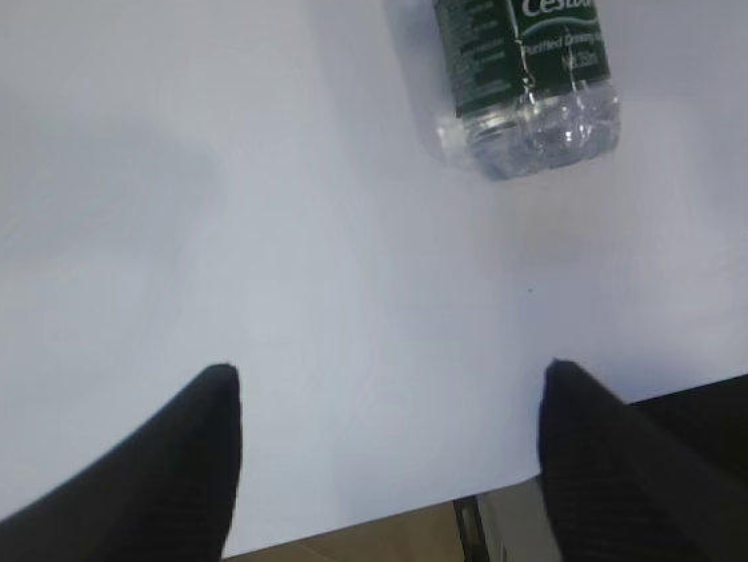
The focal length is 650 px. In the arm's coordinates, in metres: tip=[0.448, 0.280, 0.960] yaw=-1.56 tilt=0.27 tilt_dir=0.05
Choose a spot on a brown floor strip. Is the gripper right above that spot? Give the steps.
Brown floor strip: pixel (352, 546)
Going straight down, the gripper lands at: (389, 265)
Error right in the picture: about -0.018 m
Error up in the picture: about -0.140 m
Picture right, in the arm's axes = (cos(yaw), sin(yaw)) = (cos(-1.56), sin(-1.56)) = (0.011, -1.000)
Picture up, in the arm's axes = (-sin(yaw), cos(yaw)) = (1.000, 0.011)
Move = error right * picture right + error up * picture up = -0.018 * (0.011, -1.000) + (-0.140) * (1.000, 0.011) = (-0.140, 0.016) m
Goal = tip + move = (0.448, 0.280) + (-0.140, 0.016) = (0.308, 0.296) m
Distance to move = sqrt((-0.140)^2 + 0.016^2) = 0.141 m
Lined up (within 0.02 m)? 0.141 >= 0.02, so no
